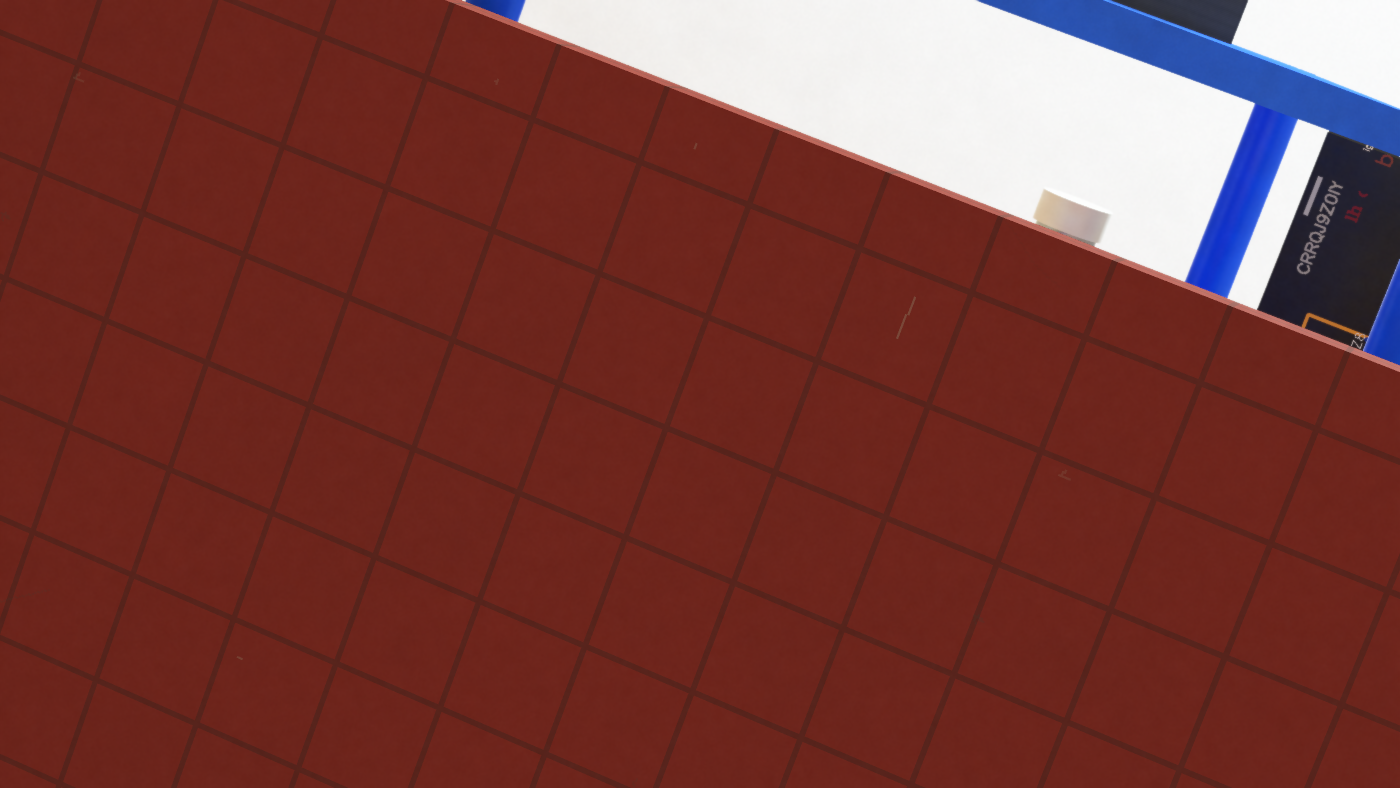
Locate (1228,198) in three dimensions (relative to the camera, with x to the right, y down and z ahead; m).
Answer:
(0.180, -0.066, 1.198)

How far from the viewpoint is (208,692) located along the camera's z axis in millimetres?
909

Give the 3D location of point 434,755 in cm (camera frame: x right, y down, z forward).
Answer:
(-6.7, 9.2, 89.6)

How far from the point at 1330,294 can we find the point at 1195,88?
9.162ft

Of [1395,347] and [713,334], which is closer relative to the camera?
[713,334]

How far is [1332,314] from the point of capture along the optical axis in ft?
4.349

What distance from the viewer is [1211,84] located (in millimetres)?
1013

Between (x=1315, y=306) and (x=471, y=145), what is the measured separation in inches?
20.91

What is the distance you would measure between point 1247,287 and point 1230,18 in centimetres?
304.5

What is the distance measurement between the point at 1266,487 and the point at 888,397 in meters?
0.094

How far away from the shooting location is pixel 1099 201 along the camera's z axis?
409.9 cm

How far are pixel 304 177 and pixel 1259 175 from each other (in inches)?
16.48

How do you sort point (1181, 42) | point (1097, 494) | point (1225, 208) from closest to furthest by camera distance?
point (1097, 494) < point (1181, 42) < point (1225, 208)

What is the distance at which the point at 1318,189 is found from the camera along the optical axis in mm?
1325

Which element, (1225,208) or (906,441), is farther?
(1225,208)

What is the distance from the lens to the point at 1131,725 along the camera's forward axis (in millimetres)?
854

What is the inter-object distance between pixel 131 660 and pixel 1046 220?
0.604 metres

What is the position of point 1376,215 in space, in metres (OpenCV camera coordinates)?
(0.253, -0.067, 1.319)

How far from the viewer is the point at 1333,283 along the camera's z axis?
1325 mm

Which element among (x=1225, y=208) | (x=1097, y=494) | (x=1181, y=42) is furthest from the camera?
(x=1225, y=208)

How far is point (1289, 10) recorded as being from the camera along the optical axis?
4067mm

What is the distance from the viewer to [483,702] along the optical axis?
35.12 inches
